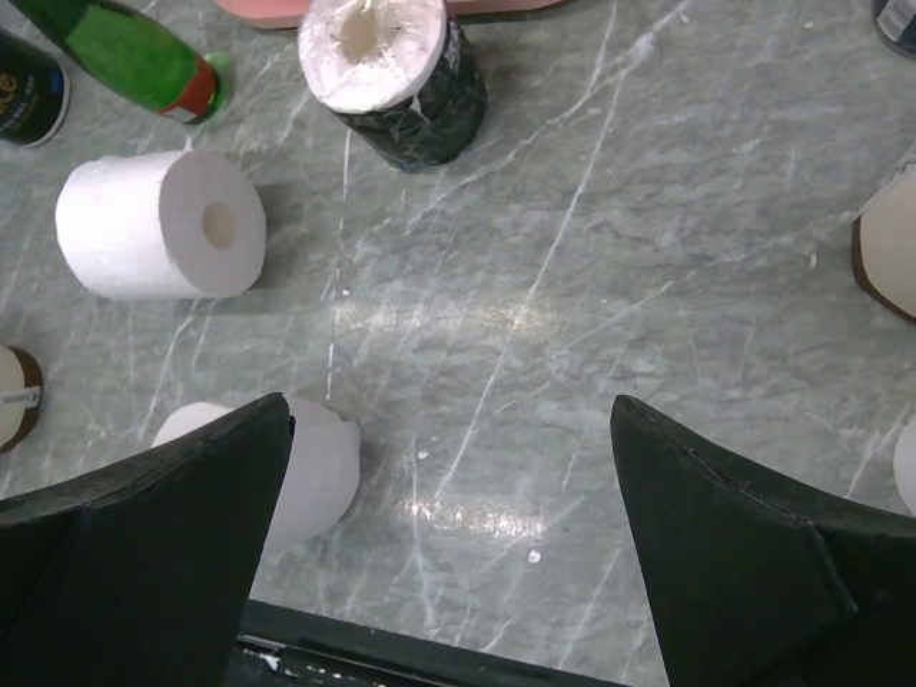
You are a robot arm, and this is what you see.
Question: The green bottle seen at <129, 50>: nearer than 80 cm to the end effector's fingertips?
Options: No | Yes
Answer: Yes

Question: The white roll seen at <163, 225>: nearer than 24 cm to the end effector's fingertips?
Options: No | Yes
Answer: No

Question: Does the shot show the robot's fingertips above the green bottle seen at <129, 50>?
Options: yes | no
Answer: no

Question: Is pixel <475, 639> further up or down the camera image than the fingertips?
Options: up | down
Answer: down

